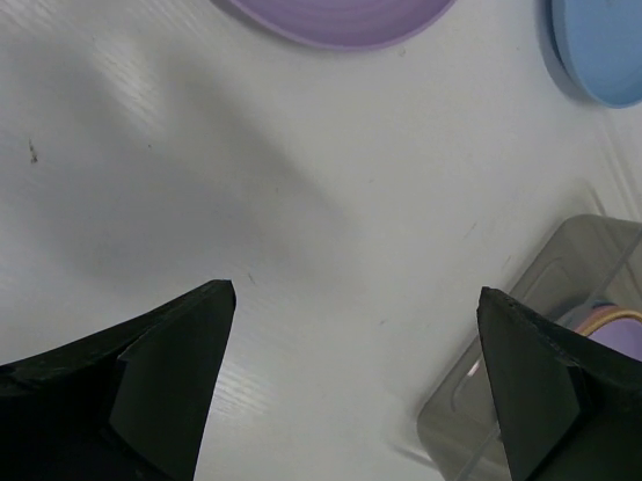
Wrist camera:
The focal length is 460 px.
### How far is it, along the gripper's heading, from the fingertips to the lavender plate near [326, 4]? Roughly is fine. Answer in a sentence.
The remaining forward travel before the fingers are even with the lavender plate near [326, 4] is 17 centimetres.

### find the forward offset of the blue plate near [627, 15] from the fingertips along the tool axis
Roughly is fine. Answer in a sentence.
The axial distance from the jaws to the blue plate near [627, 15] is 30 centimetres.

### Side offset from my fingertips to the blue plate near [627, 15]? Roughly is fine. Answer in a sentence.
Relative to the jaws, the side-to-side position of the blue plate near [627, 15] is 21 centimetres to the right.

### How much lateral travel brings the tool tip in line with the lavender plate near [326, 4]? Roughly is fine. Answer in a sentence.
Relative to the jaws, the side-to-side position of the lavender plate near [326, 4] is 2 centimetres to the left.

